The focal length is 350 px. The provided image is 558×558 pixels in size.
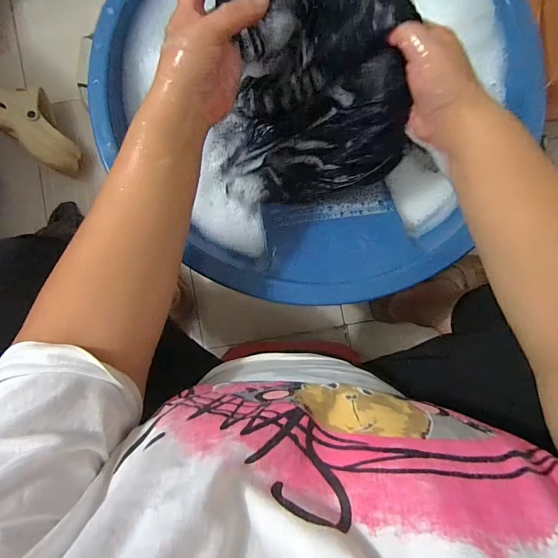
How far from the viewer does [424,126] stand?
1.011 ft

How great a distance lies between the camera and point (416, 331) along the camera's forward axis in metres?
0.66

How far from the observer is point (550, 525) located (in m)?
0.18

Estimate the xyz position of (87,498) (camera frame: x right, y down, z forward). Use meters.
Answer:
(-0.099, 0.110, 0.182)

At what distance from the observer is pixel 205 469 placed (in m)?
0.17

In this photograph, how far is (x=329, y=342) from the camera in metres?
0.78

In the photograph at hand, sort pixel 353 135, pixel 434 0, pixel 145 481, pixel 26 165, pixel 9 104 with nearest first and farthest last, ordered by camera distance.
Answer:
pixel 145 481
pixel 353 135
pixel 434 0
pixel 9 104
pixel 26 165

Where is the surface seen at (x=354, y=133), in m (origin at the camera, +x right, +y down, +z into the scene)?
(0.071, -0.143, 0.337)

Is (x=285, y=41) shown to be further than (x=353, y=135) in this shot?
No

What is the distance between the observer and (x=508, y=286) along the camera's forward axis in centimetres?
29.7

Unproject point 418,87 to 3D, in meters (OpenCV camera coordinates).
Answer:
(0.112, -0.158, 0.286)

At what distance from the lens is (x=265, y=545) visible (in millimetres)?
174

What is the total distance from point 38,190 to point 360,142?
72.2 centimetres

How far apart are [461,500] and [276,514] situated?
8.7cm

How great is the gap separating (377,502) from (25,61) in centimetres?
105.6

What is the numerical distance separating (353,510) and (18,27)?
3.494 ft

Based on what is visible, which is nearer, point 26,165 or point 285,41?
point 285,41

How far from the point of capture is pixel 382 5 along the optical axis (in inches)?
10.34

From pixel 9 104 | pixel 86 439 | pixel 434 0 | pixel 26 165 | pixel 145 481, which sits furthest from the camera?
pixel 26 165

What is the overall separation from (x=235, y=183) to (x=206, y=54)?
0.18 metres

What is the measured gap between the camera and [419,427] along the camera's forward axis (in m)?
0.22

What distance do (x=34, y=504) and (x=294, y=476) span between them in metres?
0.13

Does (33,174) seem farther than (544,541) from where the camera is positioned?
Yes
